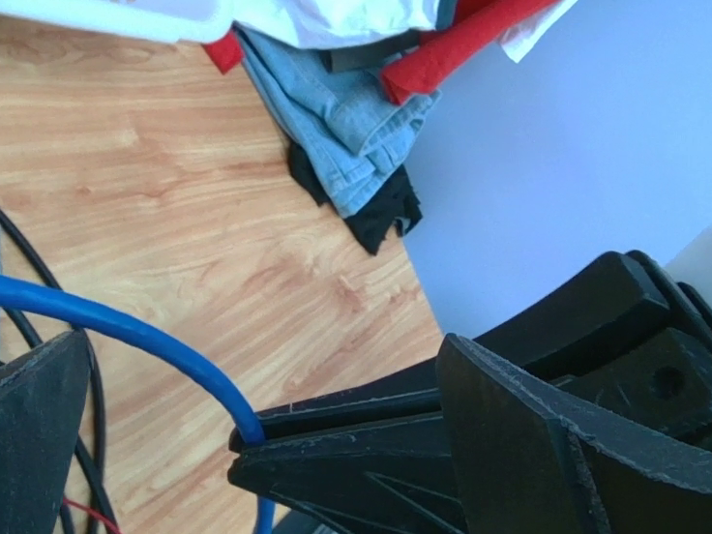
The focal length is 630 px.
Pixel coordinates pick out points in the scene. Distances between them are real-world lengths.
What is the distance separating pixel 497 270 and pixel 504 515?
0.67m

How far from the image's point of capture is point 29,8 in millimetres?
284

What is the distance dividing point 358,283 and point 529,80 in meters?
0.28

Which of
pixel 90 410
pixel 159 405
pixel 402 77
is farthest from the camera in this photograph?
pixel 402 77

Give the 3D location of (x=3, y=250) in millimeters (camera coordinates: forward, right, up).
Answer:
(324, -195, 9)

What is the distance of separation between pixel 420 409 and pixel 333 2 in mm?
469

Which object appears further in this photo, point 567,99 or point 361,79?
point 567,99

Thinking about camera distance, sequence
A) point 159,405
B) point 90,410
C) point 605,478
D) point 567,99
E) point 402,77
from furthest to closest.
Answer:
point 567,99 → point 402,77 → point 159,405 → point 90,410 → point 605,478

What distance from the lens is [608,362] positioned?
17.3 centimetres

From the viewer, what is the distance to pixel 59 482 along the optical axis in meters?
0.12

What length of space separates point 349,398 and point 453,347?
0.156 feet

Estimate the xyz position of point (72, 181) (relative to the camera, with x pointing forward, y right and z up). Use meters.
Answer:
(0.379, -0.181, 0.055)

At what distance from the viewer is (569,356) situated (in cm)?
17.3

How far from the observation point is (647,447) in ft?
0.29

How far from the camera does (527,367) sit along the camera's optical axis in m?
0.18

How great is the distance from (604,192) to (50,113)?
55.0 centimetres

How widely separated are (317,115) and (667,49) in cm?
33.3

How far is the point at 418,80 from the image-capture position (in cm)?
60.8

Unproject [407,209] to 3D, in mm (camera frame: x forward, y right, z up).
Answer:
(747, 56, 67)

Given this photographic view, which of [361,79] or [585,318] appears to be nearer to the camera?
[585,318]

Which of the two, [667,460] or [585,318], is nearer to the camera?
[667,460]

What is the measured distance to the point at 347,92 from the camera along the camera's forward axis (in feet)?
2.07

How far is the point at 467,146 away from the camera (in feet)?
2.42
